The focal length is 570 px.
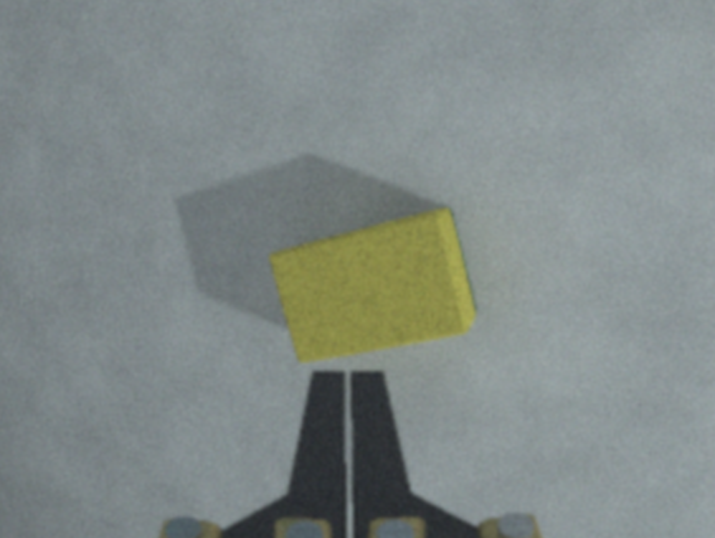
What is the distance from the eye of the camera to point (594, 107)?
0.242m

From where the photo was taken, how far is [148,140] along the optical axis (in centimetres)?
32.1

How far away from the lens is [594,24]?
23.4 cm

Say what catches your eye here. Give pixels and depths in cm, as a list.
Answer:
- sponge (376,288): 25.3 cm

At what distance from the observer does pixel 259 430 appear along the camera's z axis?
1.075ft

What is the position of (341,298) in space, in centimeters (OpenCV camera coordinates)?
(-0.8, 1.3, 25.9)

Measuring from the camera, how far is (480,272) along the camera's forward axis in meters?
0.272

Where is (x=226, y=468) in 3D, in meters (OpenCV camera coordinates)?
(-0.083, 0.127, 0.341)

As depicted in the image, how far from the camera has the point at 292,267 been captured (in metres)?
0.264

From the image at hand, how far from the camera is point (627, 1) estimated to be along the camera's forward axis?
0.227 meters

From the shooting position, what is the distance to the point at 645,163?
23.8 cm
